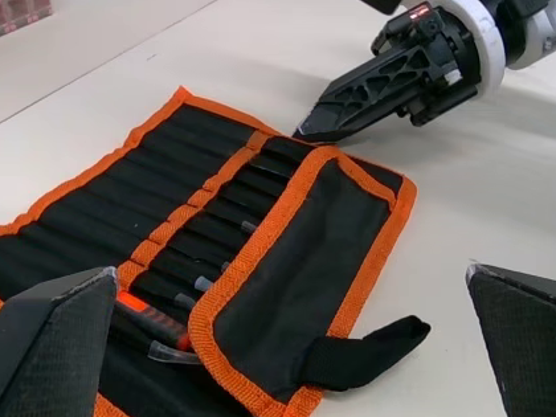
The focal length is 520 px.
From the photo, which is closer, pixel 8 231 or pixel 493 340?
pixel 493 340

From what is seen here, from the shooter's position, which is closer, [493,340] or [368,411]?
[493,340]

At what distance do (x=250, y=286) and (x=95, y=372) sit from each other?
0.13 meters

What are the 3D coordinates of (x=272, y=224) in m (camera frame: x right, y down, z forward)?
(-0.003, 0.008, 0.249)

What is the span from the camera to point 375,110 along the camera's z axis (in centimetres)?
30.6

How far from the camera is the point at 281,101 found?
1.169ft

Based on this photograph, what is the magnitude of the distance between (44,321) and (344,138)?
258 mm

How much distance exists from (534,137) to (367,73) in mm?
128

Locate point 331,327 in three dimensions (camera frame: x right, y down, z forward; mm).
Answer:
(22, 50, 217)

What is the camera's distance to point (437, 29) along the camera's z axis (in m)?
0.30

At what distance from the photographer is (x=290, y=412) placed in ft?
0.61

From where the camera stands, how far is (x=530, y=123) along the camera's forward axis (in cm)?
36.1

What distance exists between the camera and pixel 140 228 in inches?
9.72

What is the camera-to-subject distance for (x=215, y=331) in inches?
7.84

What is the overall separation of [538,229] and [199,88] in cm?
23.1

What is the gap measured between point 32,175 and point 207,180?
96 millimetres

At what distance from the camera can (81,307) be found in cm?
8.0

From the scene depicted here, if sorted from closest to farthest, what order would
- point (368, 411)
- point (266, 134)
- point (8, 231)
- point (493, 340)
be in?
point (493, 340)
point (368, 411)
point (8, 231)
point (266, 134)

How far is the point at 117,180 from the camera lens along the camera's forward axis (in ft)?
0.90

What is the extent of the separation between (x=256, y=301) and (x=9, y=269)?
0.344ft

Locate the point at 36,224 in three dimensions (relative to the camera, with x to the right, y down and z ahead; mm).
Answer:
(-118, 8, 246)

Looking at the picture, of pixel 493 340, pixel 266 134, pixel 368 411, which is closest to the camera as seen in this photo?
pixel 493 340
